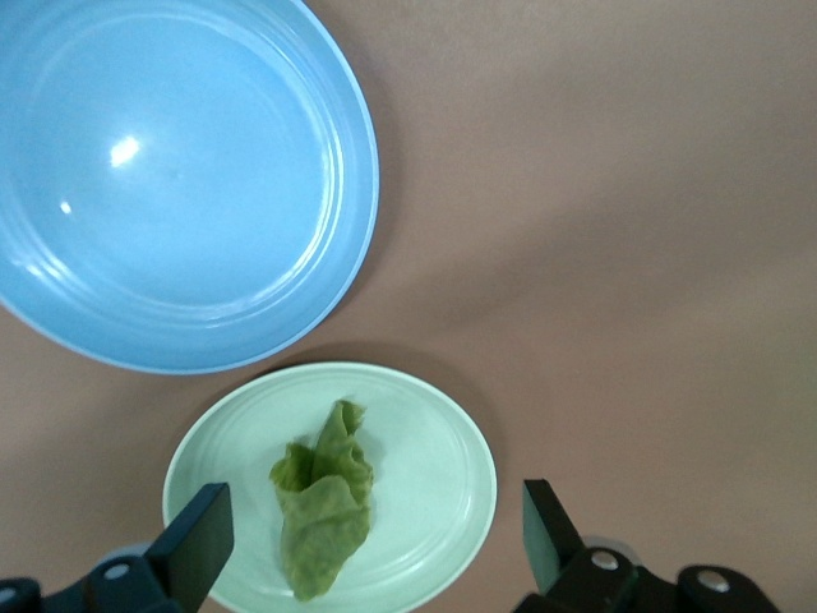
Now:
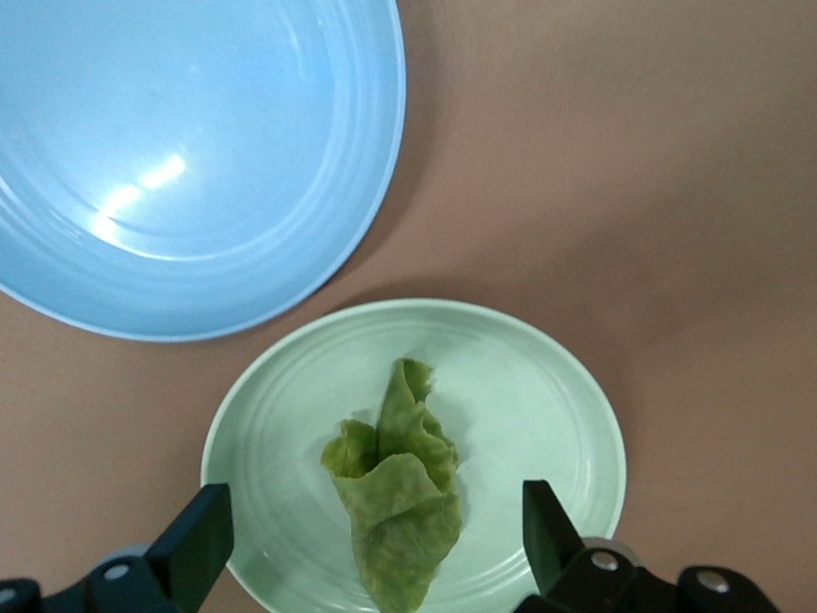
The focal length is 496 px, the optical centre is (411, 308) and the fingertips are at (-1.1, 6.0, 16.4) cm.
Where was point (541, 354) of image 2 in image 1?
[446, 410]
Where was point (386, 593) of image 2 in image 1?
[302, 580]
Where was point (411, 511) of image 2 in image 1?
[332, 518]
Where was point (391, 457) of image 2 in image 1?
[324, 478]
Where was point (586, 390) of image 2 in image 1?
[475, 439]
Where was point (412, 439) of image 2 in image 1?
[341, 464]
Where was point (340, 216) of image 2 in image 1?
[313, 292]
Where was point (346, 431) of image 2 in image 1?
[290, 452]
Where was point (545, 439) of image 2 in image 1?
[441, 471]
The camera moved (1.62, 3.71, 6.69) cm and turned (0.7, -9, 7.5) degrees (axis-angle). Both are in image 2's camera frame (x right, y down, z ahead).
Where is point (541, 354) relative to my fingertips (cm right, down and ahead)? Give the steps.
In image 1: (446, 410)
Lens distortion: small
With the camera's turn undone = (446, 410) rotated by (-0.7, 9, -7.5) degrees = (540, 408)
Shift in y = 408 − 354 = 54 px
Pixels from centre = 408 − 308 = 100 px
Depth = (focal length × move down − pixels from centre × move ahead) ÷ shift = (496 × 3.71 − 100 × 6.69) ÷ 54 = (1840.16 − 669) ÷ 54 = 1171.16 ÷ 54 = 21.7 cm
Right of the camera = (x − centre x) × depth ÷ focal length = (541 − 411) × 21.7 ÷ 496 = 5.7 cm
Down from the camera = (y − centre y) × depth ÷ focal length = (354 − 308) × 21.7 ÷ 496 = 2.0 cm
Offset = (right, down, depth) − fingertips = (5.7, 2.0, 21.7) − (-1.1, 6.0, 16.4) = (6.8, -4.0, 5.3) cm
Is that point where the fingertips would close? no
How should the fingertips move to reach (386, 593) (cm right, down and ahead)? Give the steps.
In image 1: (302, 580)
Lens distortion: small
With the camera's turn undone = (302, 580) rotated by (-0.7, 9, -7.5) degrees = (417, 590)
Shift in x = 417 − 386 = 31 px
Pixels from centre = 417 − 411 = 6 px
Depth = (focal length × move right − pixels from centre × move ahead) ÷ shift = (496 × 1.62 − 6 × 6.69) ÷ 31 = (803.52 − 40.14) ÷ 31 = 763.38 ÷ 31 = 24.6 cm
Right of the camera ≈ -1.3 cm
Down from the camera ≈ 14.3 cm
Offset = (right, down, depth) − fingertips = (-1.3, 14.3, 24.6) − (-1.1, 6.0, 16.4) = (-0.2, 8.3, 8.2) cm
Is that point where the fingertips would close? no
